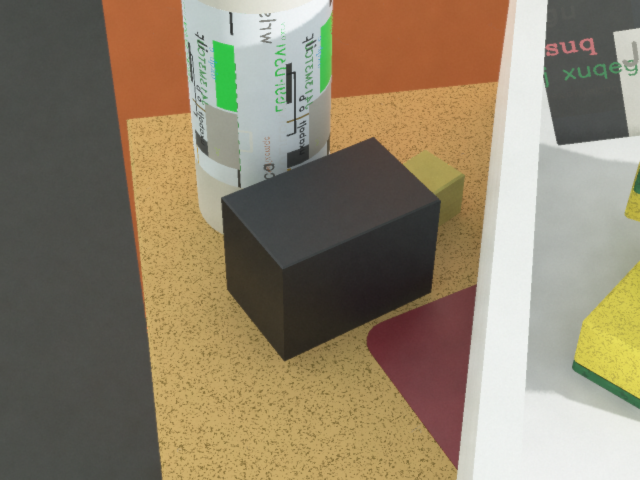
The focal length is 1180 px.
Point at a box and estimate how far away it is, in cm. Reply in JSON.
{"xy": [329, 246], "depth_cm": 56.3}
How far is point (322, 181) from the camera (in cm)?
59.7
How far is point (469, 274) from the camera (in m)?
0.645
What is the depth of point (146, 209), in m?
0.681
